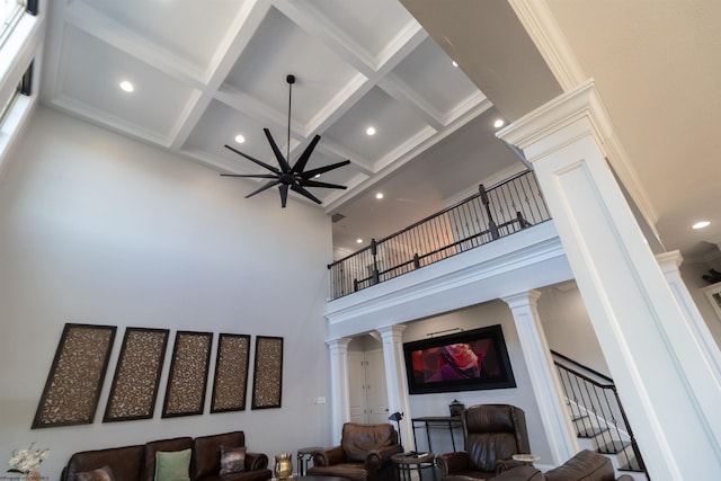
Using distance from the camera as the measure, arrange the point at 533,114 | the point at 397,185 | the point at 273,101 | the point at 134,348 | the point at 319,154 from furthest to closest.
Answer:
the point at 397,185 > the point at 319,154 > the point at 273,101 > the point at 134,348 > the point at 533,114

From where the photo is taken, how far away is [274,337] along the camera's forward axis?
19.8ft

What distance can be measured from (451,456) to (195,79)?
5.85 meters

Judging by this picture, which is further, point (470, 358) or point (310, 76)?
point (470, 358)

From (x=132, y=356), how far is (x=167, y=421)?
101cm

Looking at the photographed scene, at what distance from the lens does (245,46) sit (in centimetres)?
430

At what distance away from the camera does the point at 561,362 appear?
571 centimetres

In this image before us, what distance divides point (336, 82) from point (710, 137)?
431 cm

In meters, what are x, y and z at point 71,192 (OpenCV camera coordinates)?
(-4.12, -0.69, 4.74)

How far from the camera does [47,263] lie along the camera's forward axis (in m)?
4.29

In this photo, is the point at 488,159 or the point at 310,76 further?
the point at 488,159

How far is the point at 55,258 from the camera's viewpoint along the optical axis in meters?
4.36

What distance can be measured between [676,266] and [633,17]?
3610mm

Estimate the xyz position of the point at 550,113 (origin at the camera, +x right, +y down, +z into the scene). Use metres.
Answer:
(0.91, -0.61, 1.59)

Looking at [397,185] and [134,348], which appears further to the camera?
[397,185]

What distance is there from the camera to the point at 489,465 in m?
3.73

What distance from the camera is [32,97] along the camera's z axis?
438 cm

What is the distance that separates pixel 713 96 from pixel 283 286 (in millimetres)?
6149

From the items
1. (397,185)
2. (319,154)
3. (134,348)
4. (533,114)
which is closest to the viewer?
(533,114)

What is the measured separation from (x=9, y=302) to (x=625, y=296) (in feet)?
19.1

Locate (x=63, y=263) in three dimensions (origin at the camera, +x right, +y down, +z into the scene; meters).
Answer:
(-3.93, 0.30, 4.40)

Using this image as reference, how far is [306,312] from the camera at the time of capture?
674 centimetres

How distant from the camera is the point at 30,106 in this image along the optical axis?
14.4ft
